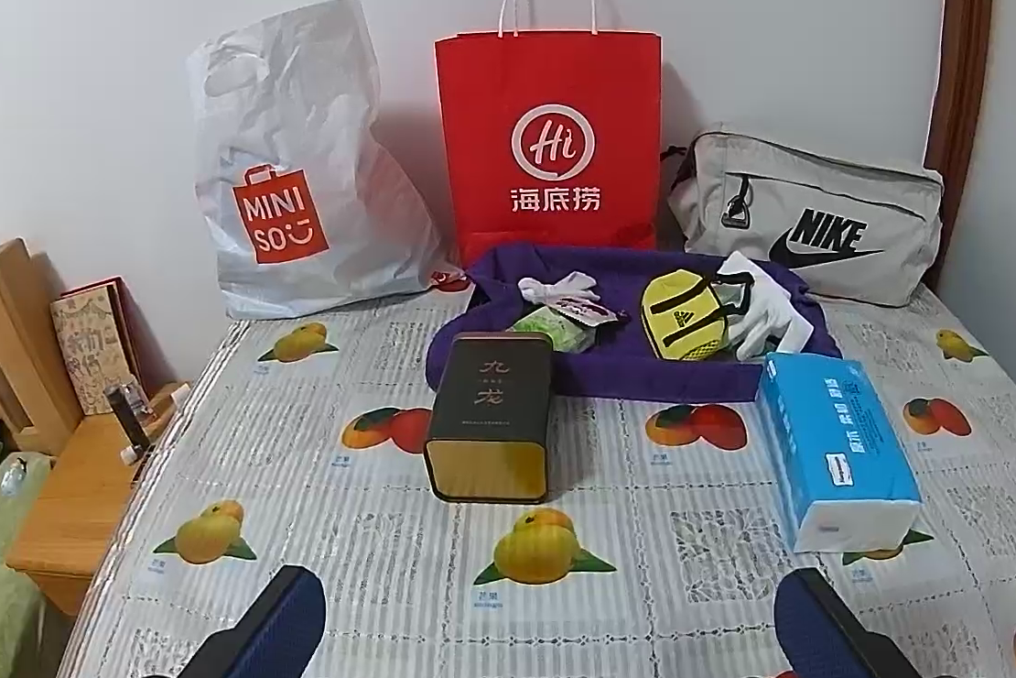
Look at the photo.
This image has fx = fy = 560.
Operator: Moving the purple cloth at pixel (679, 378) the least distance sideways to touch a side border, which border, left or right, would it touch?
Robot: Right
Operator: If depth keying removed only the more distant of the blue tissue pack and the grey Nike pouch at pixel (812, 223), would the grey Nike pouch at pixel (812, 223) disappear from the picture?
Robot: Yes
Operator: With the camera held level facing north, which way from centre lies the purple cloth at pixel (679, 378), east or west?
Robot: East
